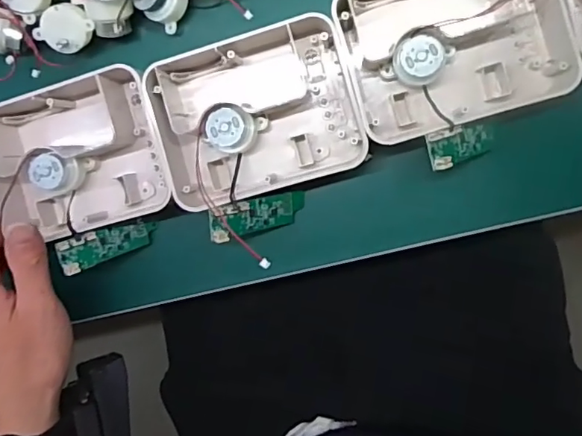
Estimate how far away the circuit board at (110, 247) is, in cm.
36.8
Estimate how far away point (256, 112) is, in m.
0.330
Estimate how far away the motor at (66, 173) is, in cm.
36.8
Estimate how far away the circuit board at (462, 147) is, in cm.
32.6
